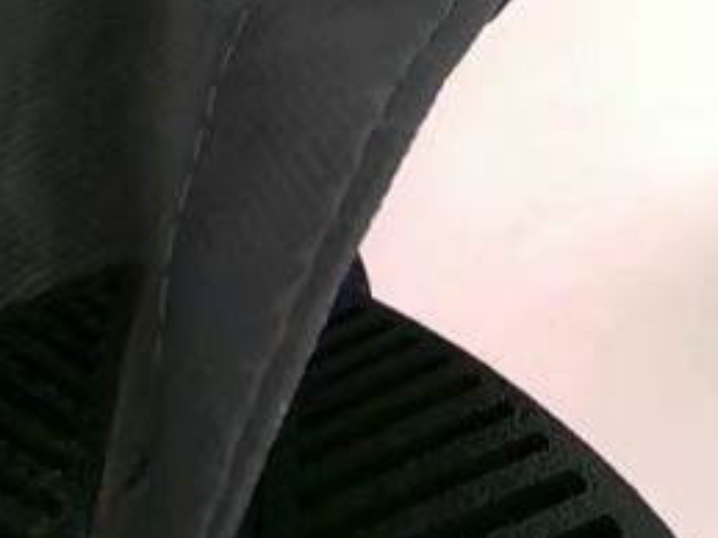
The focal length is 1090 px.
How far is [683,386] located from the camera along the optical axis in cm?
43.6

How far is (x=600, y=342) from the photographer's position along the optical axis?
41.4 cm

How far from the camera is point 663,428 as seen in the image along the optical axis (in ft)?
1.41

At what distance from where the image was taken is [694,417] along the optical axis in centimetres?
43.8

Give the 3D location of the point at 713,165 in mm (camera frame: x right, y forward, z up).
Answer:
(147, 458, 44)

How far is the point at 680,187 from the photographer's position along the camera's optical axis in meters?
0.45

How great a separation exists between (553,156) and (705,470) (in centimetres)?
13.9

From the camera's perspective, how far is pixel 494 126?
15.54 inches

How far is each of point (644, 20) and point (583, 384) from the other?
15.1cm

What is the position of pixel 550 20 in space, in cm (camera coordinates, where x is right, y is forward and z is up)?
(7.3, 41.4, 9.5)

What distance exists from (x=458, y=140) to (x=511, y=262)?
48 mm

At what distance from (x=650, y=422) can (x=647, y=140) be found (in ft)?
0.36

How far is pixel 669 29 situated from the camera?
451mm

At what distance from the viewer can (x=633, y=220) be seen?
42.9cm

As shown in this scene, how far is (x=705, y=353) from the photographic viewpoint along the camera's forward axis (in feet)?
1.46

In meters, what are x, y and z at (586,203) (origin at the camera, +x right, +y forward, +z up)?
(0.085, 0.416, 0.025)
